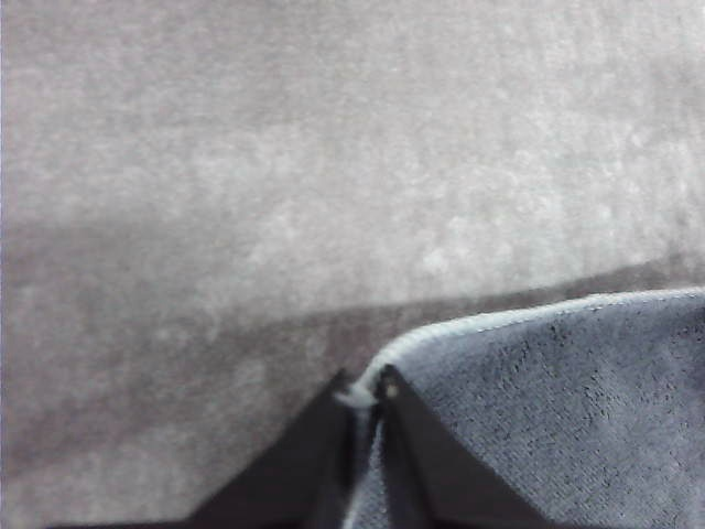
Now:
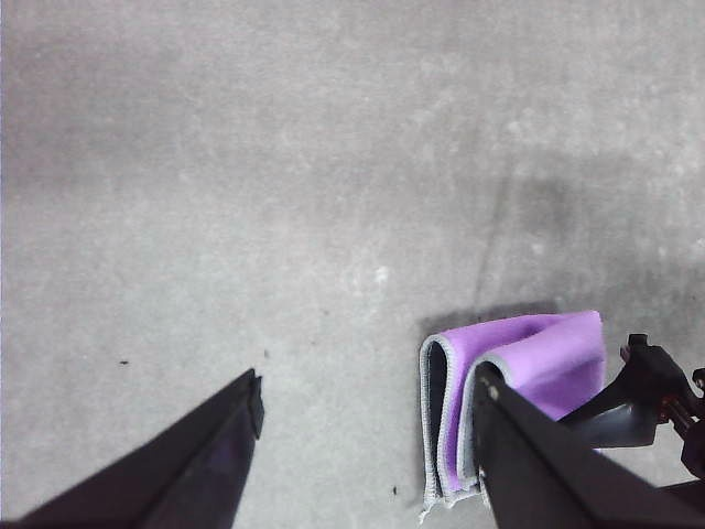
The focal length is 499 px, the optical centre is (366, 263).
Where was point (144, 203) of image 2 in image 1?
out of view
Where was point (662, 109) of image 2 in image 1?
[653, 171]
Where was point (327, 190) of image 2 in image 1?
out of view
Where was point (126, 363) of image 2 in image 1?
out of view
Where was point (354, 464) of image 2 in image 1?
out of view
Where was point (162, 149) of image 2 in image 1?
out of view
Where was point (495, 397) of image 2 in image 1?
on the gripper
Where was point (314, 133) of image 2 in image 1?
out of view
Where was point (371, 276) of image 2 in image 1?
out of view
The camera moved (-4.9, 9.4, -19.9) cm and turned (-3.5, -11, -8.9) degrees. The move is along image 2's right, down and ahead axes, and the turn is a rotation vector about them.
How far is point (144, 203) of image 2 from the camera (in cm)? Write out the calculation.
In image 1: out of view, so can't triangulate
Estimated depth ≈ 27.0 cm
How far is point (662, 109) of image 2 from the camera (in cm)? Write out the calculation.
In image 1: (653, 171)
Lens distortion: small
With the camera's turn undone = (653, 171) rotated by (3.5, 11, 8.9) degrees = (819, 184)
Parallax in x = 819 - 662 = 157 px
Pixels from centre = 819 - 366 = 453 px
Depth = (focal length × move right - pixels from centre × move ahead) / parallax = (499 × (-4.9) - 453 × (-19.9)) / 157 = (-2445.1 - (-9014.7)) / 157 = 6569.6 / 157 = 41.8 cm
